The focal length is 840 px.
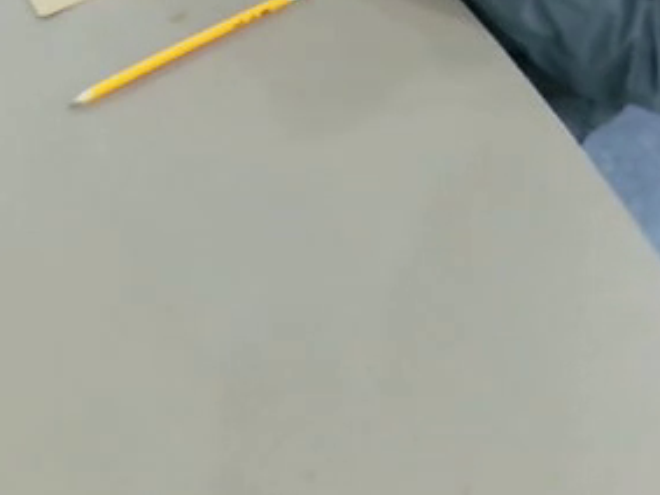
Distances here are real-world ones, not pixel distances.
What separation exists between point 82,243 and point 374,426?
0.647 ft

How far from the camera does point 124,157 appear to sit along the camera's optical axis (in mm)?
503

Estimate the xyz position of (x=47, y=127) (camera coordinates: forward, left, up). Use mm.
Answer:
(504, 174, 77)

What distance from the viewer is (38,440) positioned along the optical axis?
16.91 inches

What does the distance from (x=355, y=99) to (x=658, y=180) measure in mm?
1296

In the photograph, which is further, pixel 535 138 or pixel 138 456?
pixel 535 138

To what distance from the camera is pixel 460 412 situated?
1.557 ft

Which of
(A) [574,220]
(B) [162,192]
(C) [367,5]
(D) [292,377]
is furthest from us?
(C) [367,5]

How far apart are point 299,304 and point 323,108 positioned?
0.134 m

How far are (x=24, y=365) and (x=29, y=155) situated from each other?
0.134 meters

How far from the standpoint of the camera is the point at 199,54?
54.2 cm

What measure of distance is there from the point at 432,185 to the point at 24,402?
278 mm

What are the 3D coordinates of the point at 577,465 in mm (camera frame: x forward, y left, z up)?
(474, -148, -125)

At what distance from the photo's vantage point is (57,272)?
18.43 inches

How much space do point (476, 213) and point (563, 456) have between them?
0.517 feet

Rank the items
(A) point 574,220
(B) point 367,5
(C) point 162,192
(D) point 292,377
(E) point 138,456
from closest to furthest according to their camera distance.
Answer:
1. (E) point 138,456
2. (D) point 292,377
3. (C) point 162,192
4. (A) point 574,220
5. (B) point 367,5

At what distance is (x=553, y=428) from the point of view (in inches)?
18.90

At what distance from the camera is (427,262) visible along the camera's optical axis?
50.8 cm

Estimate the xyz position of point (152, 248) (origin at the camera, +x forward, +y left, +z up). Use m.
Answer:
(0.483, 0.102, 0.000)

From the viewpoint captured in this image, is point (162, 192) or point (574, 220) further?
point (574, 220)

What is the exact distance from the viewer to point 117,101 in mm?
519

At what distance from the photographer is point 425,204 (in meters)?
0.524

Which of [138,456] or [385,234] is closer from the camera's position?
[138,456]
